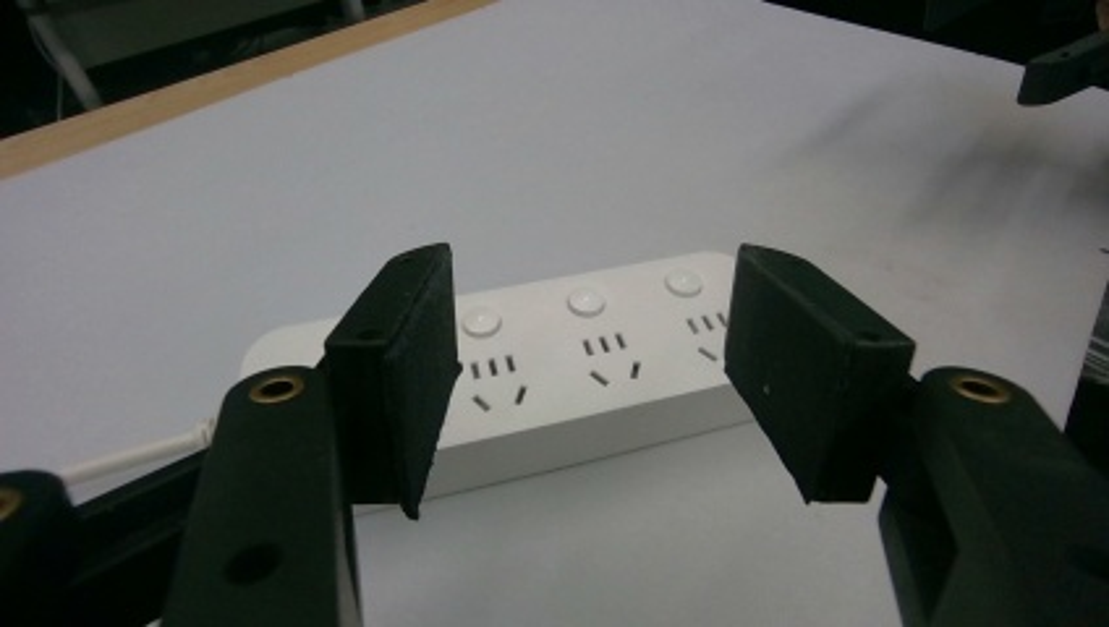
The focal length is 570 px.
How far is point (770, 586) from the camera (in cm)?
18.4
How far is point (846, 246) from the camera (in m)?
0.300
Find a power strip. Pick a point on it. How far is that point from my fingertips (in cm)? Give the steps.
Where the fingertips would meet: pixel (605, 323), depth ~ 11.2 cm
Power strip: pixel (576, 346), depth ~ 21.4 cm
Forward = object depth - fingertip depth = 21.4 - 11.2 = 10.2 cm
Right of the fingertips ~ -0.2 cm
Down from the fingertips ~ 1.0 cm
Total distance = sqrt(forward**2 + right**2 + down**2) = sqrt(10.2**2 + (-0.2)**2 + 1.0**2) = 10.3 cm
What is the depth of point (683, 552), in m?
0.192
